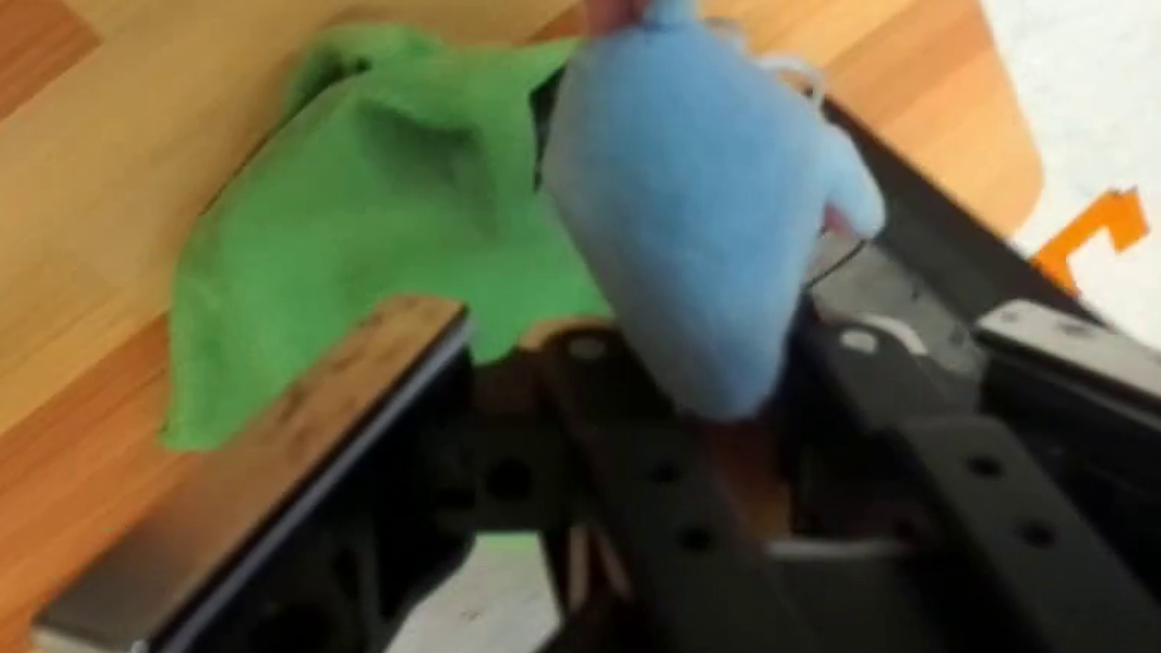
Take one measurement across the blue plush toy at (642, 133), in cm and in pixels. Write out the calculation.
True size ≈ 2.9 cm
Opposite edges: (546, 185), (764, 68)
Size in pixels = √((764 - 546)² + (185 - 68)²) = 247 px
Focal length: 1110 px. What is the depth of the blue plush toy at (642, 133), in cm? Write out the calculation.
Distance from the camera = focal length · true size / size in pixels = 1110 · 2.9 / 247 = 13.0 cm
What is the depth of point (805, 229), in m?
0.128
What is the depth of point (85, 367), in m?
0.260
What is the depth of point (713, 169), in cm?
12.3
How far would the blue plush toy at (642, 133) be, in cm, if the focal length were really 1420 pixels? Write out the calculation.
Distance from the camera = focal length · true size / size in pixels = 1420 · 2.9 / 247 = 16.7 cm
